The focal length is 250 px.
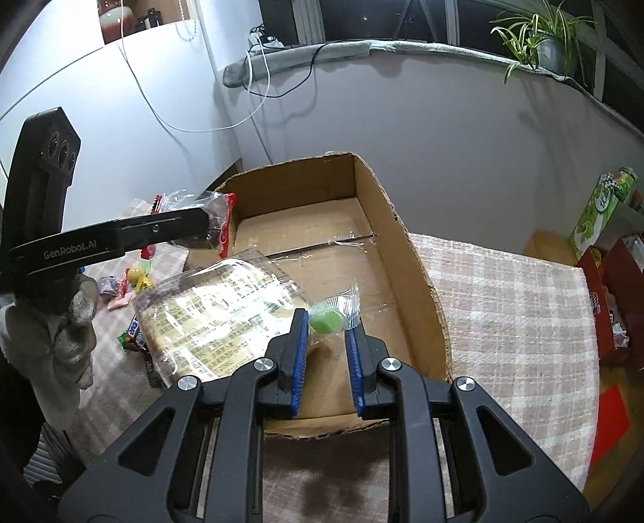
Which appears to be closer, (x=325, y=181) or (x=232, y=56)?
(x=325, y=181)

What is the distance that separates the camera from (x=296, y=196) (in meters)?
0.289

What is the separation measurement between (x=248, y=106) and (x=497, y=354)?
753mm

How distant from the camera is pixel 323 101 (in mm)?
519

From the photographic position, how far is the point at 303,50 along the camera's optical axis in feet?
1.398

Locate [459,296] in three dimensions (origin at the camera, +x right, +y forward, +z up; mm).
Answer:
(119, 192, -37)

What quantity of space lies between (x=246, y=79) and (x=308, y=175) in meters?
0.475

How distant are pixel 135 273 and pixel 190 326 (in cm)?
22.3

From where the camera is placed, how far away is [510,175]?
452mm

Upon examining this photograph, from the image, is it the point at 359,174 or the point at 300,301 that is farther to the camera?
the point at 359,174

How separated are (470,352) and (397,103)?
1.676ft

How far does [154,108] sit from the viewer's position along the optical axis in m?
0.404

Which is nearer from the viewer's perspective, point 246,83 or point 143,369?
point 143,369

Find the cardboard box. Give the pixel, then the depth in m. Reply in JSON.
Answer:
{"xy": [407, 257], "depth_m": 0.166}

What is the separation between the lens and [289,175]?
0.888ft

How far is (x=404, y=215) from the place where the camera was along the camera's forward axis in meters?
0.674

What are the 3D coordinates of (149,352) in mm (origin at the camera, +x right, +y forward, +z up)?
(-169, 183, -95)

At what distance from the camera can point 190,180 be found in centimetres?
58.2

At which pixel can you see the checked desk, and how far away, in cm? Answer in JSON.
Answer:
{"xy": [514, 305], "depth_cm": 17.3}

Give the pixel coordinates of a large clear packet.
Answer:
(217, 309)
